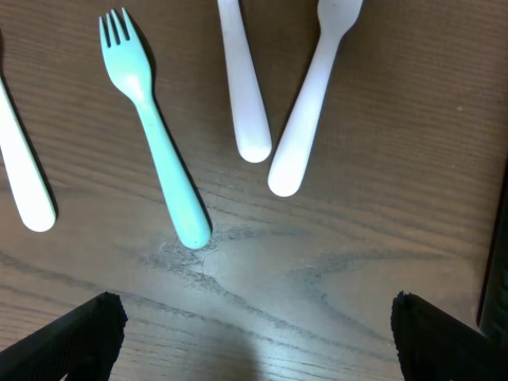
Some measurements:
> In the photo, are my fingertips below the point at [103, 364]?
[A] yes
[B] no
[B]
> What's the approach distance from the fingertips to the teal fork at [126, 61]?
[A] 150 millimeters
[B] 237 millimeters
[A]
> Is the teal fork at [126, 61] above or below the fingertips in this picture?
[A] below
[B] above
[B]
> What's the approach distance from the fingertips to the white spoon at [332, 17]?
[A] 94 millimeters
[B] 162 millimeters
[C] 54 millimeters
[B]
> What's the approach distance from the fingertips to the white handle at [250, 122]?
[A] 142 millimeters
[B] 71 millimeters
[A]
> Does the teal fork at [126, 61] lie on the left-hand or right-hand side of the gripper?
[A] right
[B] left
[B]
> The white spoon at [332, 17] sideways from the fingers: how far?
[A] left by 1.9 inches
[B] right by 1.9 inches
[B]
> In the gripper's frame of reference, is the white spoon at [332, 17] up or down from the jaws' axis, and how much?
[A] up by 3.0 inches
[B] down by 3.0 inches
[A]
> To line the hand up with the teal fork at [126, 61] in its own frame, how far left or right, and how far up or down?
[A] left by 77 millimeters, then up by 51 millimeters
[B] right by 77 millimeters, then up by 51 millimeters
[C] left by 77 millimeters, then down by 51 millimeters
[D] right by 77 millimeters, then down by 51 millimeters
[A]
